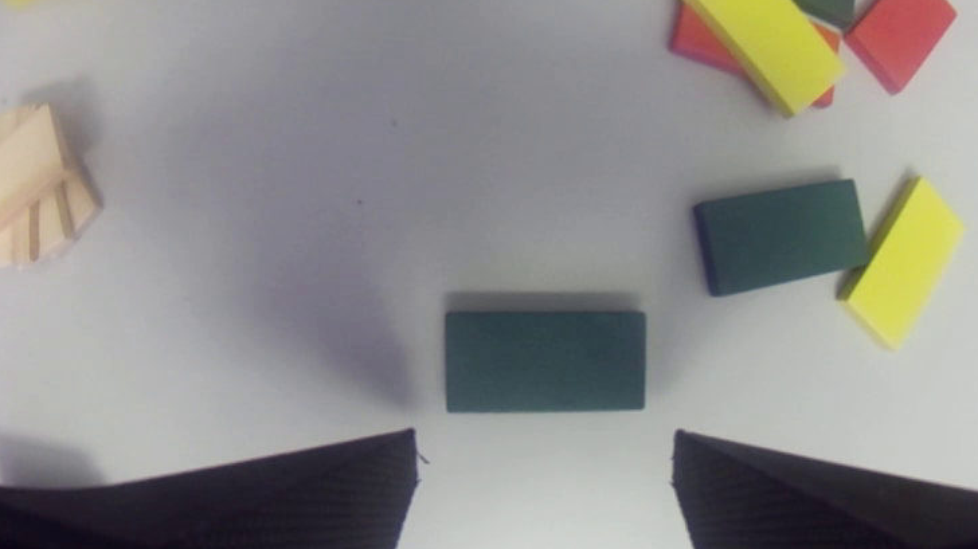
**Would the single green brick near x=546, y=360 be too wide to fit between fingers spread 0.9 cm apart? Reply YES or NO.**
YES.

**Relative to the yellow brick near x=902, y=261, tell me if the single green brick near x=546, y=360 is right or left in the image.**
left

**Considering only the image's vertical axis, to reach the yellow brick near x=902, y=261, which way does the single green brick near x=546, y=360 need to move?**
up

